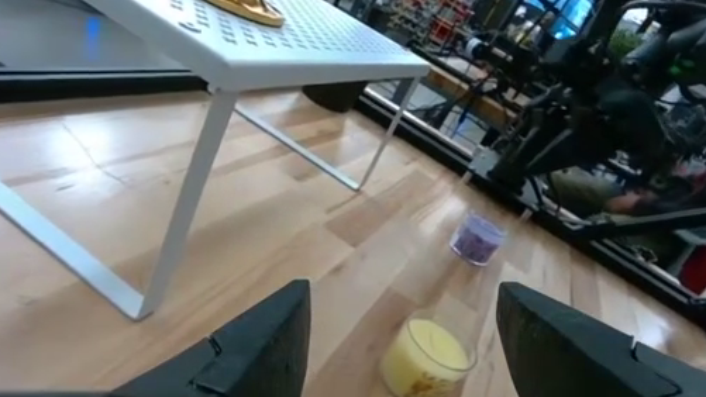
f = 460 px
Query: If I tell someone to run a cable straight from the camera to one object, which needs less cable, the yellow jar candle or the cup?
Result: The yellow jar candle
Query: Rebuilding this photo as paper cutout layers, should the yellow jar candle be placed in front of the cup?
Result: Yes
Query: If the camera pans left, does the cup leave the frame earlier or later than whatever is at the centre right now?
Result: Earlier
